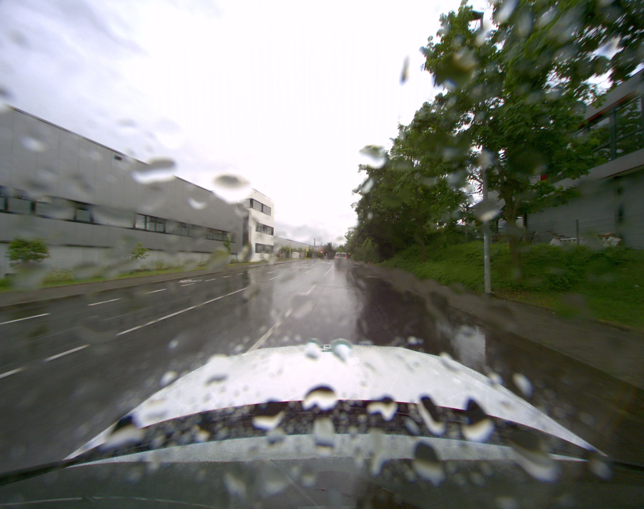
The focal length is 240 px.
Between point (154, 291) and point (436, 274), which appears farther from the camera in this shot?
point (436, 274)

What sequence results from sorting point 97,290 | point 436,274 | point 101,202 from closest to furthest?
point 97,290 < point 436,274 < point 101,202

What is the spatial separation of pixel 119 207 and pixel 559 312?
26113 millimetres

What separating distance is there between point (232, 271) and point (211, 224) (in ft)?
41.6

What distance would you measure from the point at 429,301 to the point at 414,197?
11.7 metres

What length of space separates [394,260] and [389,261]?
1.80m

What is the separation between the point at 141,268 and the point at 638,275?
1033 inches

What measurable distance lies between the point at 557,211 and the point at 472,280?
9.23 metres

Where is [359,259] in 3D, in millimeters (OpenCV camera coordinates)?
(6524, 1175, 47693)

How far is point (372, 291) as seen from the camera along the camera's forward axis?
1021 centimetres

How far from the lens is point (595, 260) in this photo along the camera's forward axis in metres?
7.84

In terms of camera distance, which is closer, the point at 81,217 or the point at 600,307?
the point at 600,307

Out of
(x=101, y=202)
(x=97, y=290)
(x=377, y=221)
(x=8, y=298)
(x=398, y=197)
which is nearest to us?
(x=8, y=298)

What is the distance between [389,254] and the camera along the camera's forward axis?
1141 inches

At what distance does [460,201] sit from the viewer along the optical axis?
9123mm

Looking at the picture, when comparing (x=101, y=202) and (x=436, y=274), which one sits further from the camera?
(x=101, y=202)

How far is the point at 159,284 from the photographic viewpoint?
1176cm

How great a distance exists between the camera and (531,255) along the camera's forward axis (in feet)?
31.7

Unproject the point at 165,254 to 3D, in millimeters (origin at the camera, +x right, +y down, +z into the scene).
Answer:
(-15583, 165, 23260)

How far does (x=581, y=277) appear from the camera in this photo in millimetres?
7886

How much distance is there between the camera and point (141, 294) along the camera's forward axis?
1605 cm

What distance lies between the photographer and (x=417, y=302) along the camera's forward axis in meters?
7.93

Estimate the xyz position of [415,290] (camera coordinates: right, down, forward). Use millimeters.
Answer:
(3892, 1624, 10589)
